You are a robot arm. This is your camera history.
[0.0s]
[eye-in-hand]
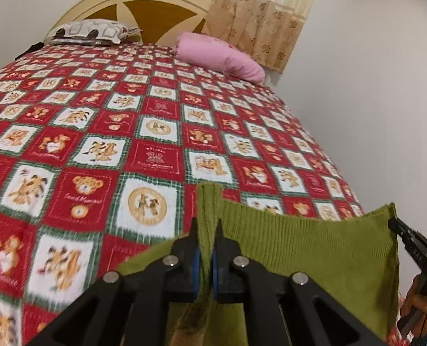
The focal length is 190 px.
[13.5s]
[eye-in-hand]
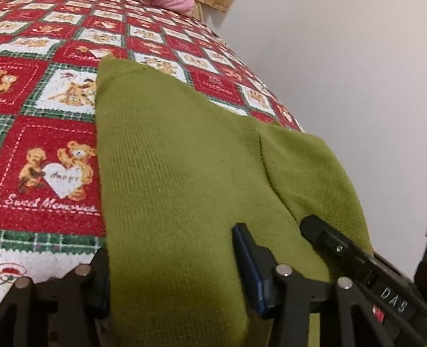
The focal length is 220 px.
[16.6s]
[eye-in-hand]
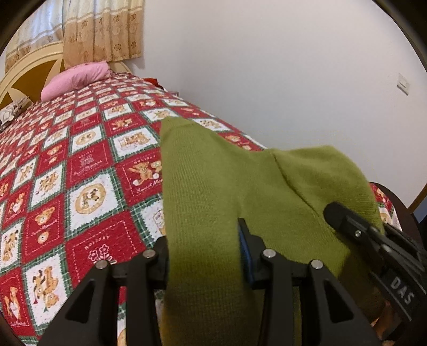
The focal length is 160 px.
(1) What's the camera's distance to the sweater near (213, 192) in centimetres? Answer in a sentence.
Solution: The z-distance from the camera to the sweater near (213, 192) is 10.2 cm.
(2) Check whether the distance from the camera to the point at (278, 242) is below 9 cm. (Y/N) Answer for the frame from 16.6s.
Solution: N
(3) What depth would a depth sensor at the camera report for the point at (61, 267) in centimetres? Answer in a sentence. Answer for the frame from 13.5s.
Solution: The z-distance from the camera to the point at (61, 267) is 7.5 cm.
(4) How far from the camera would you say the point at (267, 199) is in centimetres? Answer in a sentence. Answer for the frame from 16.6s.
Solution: The camera sees the point at (267, 199) at a depth of 14.1 cm.
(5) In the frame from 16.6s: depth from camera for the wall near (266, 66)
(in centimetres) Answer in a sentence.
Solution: The z-distance from the camera to the wall near (266, 66) is 88.3 cm.
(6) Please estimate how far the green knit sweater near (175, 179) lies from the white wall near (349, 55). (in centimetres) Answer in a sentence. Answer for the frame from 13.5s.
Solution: The white wall near (349, 55) lies at a distance from the green knit sweater near (175, 179) of about 150.5 cm.
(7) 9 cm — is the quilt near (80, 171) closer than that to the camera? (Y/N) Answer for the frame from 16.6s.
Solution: N
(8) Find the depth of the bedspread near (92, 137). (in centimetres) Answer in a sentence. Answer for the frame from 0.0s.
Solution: Measured from the camera, the bedspread near (92, 137) is 27.1 cm away.
